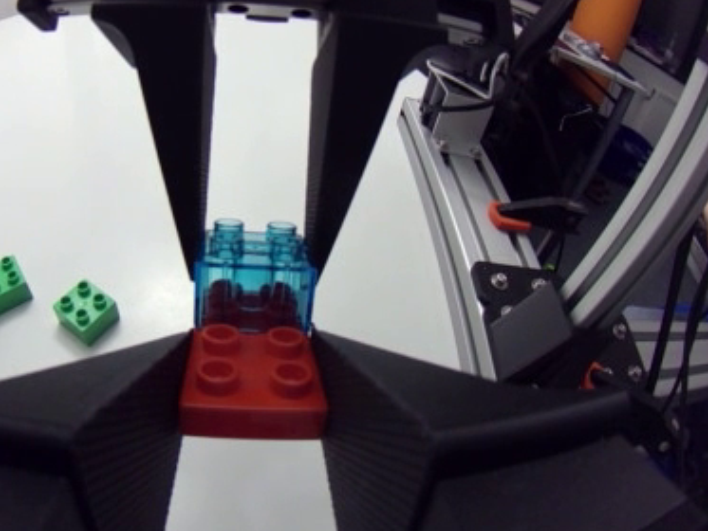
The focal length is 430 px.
**Question:** Distance, the red brick at pixel 255,380 to the small single brick at pixel 84,310? Round it.
**Answer:** 8 in

**Question:** Please verify whether the lens is less than 3 in from the blue brick at pixel 255,270. Yes or no?
**Answer:** no

**Question:** If I'm looking through this camera, how far away is the small single brick at pixel 84,310? Round it.
**Answer:** 9 in

**Question:** How far away does the red brick at pixel 255,380 sit from the point where this was shot? Round it.
**Answer:** 4 in

